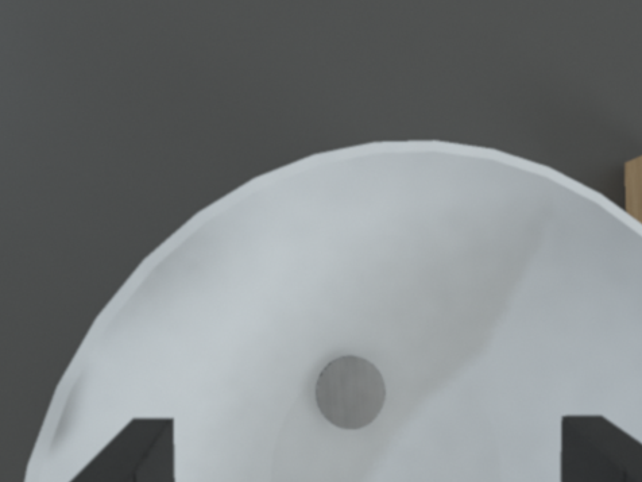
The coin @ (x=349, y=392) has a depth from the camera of 17.7 centimetres.
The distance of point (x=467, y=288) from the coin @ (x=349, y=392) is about 5.3 centimetres.
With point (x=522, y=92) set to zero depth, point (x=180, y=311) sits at -6.7 centimetres.
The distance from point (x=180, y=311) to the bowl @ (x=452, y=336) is 9.5 centimetres.
